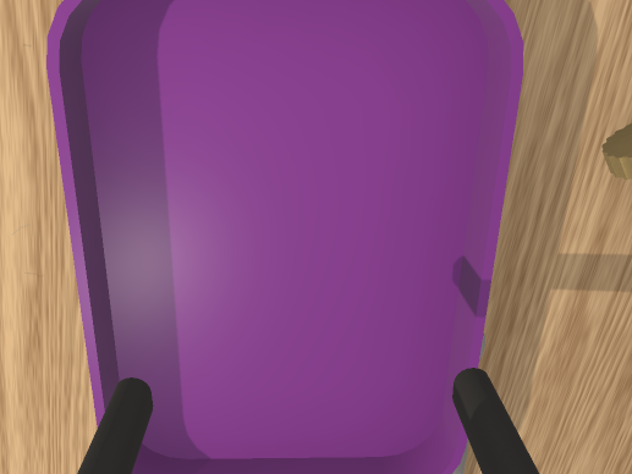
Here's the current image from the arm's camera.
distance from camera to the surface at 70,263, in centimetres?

Around 24 cm.

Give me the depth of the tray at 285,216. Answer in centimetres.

Around 23 cm.

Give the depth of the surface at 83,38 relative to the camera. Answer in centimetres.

Around 20 cm.

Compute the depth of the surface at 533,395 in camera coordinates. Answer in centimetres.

Around 28 cm.

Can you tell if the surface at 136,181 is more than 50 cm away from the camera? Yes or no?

No.

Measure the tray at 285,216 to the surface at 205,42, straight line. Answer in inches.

Around 3 in.

